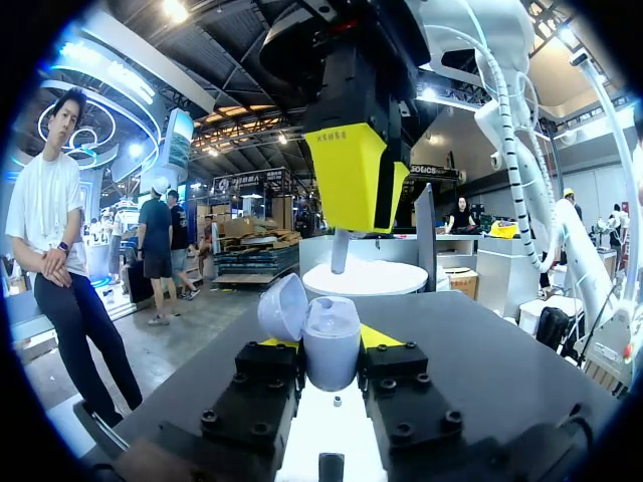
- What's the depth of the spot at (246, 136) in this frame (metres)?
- 4.570 metres.
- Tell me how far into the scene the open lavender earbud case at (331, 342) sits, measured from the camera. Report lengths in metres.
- 0.084 metres.
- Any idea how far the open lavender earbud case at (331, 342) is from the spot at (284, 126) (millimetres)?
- 5603 millimetres.
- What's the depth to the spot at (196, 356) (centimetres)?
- 28.4 centimetres.
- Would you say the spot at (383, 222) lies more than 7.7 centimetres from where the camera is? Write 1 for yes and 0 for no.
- 1
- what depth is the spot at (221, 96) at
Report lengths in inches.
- 140.2 inches.
